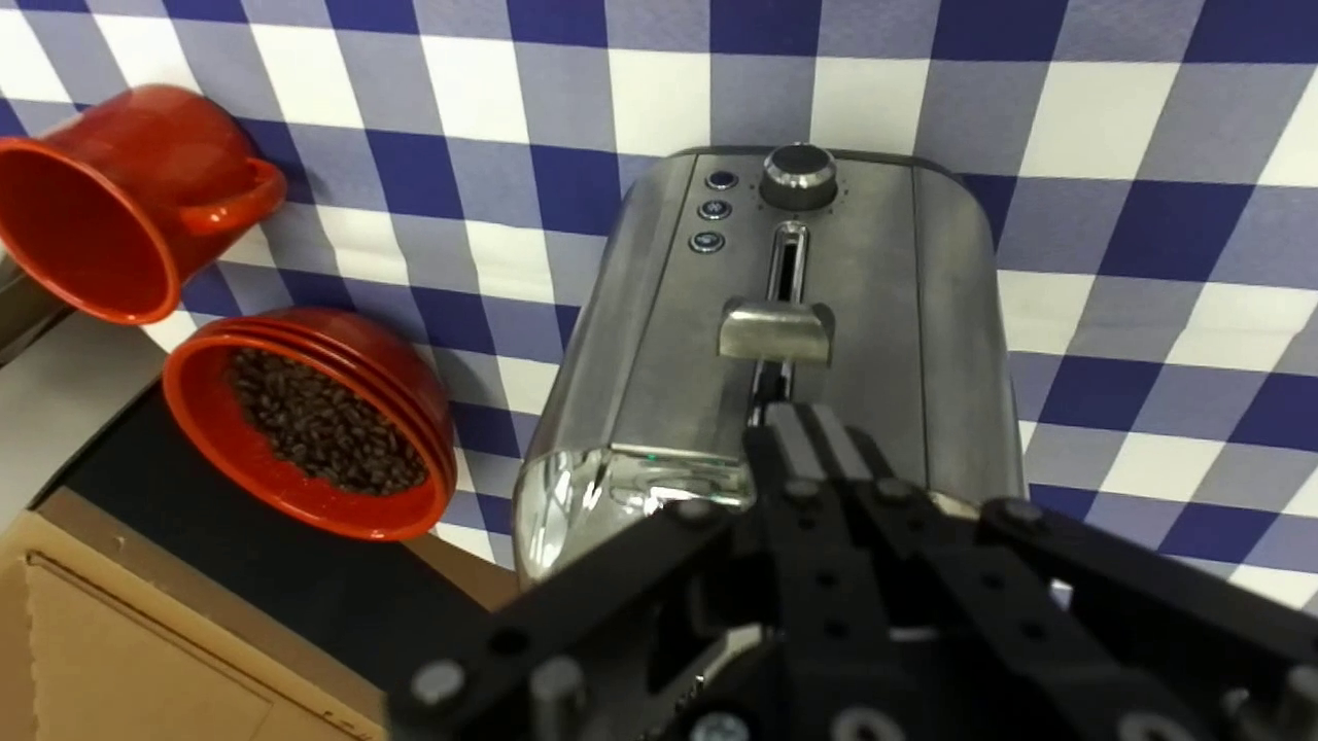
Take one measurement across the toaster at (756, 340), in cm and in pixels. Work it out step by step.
Actual size ≈ 14.2 cm
Edges: (558, 376), (997, 298)
Size in pixels = √((997 - 558)² + (376 - 298)²) = 446 px
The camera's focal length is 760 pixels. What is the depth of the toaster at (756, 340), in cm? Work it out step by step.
Depth = focal length · actual size / size in pixels = 760 · 14.2 / 446 = 24.2 cm
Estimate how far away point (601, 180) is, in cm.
33.7
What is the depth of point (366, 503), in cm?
47.2
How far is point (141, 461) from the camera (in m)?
0.762
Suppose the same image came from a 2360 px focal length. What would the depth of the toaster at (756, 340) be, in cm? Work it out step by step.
Depth = focal length · actual size / size in pixels = 2360 · 14.2 / 446 = 75.1 cm
